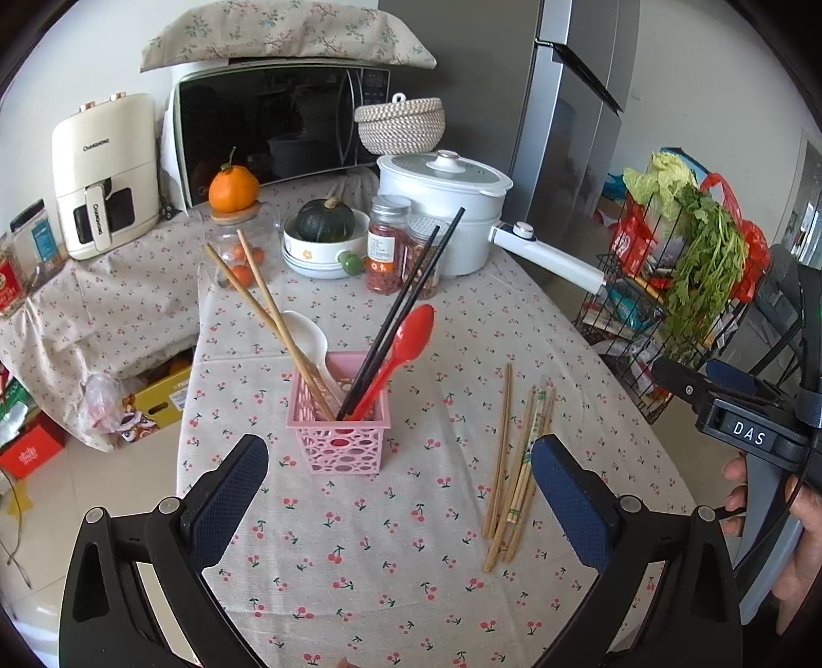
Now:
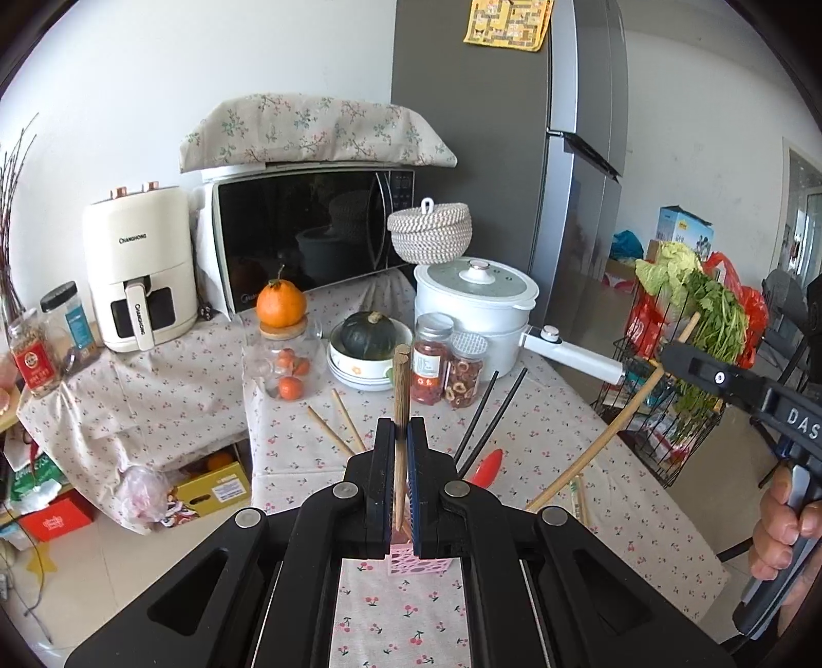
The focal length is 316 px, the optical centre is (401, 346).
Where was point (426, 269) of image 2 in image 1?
[391, 158]
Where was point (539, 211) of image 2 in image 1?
[522, 117]
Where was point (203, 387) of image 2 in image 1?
[161, 287]
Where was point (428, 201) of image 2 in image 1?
[400, 96]
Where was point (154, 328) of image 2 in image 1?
[114, 229]
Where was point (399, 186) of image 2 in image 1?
[372, 84]
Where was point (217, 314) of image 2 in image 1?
[178, 213]
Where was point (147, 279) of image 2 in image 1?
[108, 181]
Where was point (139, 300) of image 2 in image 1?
[98, 200]
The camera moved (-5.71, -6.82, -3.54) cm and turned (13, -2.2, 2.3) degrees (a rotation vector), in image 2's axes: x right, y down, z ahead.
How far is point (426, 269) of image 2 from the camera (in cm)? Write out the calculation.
In image 1: (391, 158)
Lens distortion: too large to triangulate
Estimated depth ≈ 58.9 cm
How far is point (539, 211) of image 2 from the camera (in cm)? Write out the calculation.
In image 1: (522, 117)
Lens distortion: too large to triangulate
Estimated depth ≈ 66.0 cm
